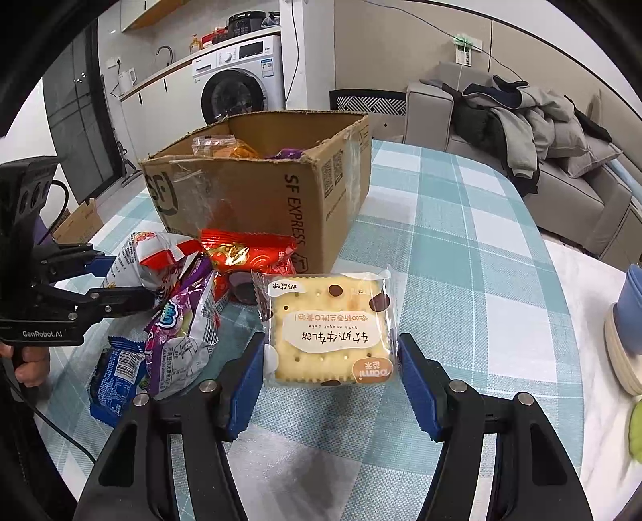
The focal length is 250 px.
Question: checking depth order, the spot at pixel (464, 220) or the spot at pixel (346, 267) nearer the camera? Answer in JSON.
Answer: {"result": "spot at pixel (346, 267)"}

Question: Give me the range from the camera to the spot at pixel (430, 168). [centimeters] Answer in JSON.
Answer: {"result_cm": 41}

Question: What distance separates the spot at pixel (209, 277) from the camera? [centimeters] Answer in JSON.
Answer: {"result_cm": 17}

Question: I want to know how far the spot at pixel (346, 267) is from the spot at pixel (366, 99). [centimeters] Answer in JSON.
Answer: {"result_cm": 215}

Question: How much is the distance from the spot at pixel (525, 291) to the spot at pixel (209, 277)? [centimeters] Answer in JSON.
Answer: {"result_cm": 31}

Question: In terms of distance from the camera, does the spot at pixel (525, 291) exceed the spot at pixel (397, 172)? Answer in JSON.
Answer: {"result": false}

